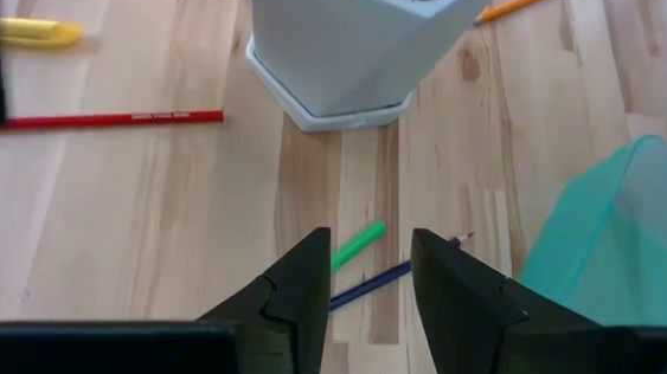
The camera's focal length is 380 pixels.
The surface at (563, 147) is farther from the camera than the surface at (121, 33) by 4.7 cm.
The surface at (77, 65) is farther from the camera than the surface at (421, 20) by 10.9 cm.
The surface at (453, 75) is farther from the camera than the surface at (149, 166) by 6.8 cm.
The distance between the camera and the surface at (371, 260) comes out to 26.0 cm.
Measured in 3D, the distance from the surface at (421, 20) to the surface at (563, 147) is 23.5 cm.
